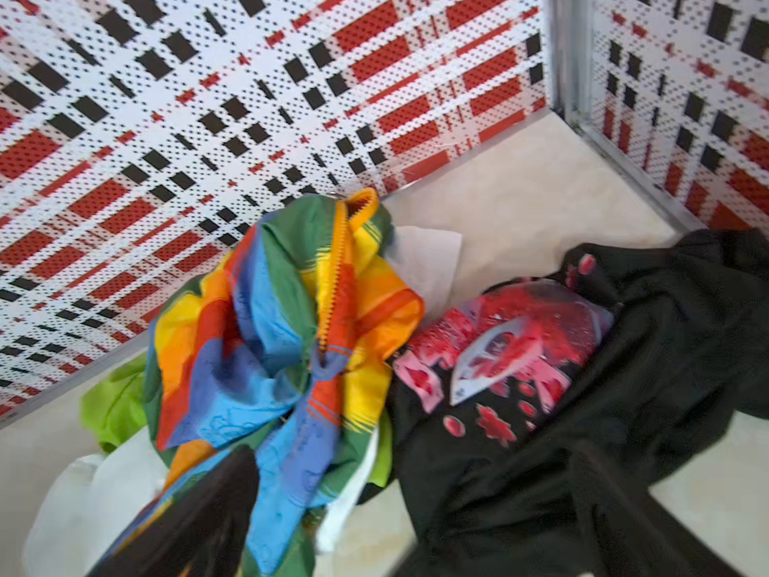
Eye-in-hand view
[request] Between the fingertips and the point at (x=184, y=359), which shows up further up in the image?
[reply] the point at (x=184, y=359)
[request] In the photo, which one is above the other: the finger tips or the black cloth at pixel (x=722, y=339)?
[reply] the black cloth at pixel (x=722, y=339)
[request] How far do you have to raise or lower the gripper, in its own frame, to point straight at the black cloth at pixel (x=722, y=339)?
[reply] down 2.2 inches
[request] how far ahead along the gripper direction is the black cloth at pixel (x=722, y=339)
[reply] approx. 4.8 inches
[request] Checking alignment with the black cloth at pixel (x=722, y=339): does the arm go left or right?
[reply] right
